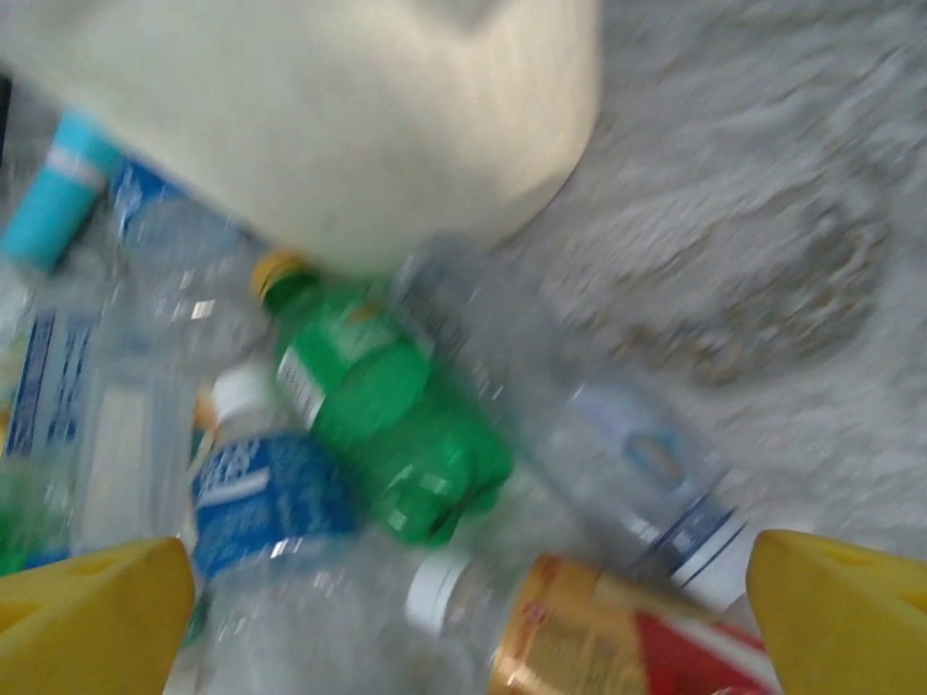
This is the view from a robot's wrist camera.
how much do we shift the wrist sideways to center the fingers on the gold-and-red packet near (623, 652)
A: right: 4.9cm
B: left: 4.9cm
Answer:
A
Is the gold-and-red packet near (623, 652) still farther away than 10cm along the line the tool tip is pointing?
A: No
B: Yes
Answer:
A
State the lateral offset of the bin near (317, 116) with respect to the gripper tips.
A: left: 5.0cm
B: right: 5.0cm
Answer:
A
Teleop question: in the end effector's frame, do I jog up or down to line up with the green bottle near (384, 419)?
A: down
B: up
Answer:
A
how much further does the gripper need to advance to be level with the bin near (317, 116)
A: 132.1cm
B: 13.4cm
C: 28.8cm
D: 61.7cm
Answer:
B
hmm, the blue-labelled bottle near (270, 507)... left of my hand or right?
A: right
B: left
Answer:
B
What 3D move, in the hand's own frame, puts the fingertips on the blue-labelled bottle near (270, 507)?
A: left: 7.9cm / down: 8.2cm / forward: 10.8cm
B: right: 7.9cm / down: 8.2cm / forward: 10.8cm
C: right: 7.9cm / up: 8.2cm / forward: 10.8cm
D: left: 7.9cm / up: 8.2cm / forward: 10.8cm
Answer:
A
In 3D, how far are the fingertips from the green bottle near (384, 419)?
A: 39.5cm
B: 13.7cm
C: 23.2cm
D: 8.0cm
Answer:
B
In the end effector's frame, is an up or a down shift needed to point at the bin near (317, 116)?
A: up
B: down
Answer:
A
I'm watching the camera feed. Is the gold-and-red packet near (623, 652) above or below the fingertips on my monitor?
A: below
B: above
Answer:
A
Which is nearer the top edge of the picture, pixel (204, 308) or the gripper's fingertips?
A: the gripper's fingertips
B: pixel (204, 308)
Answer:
B
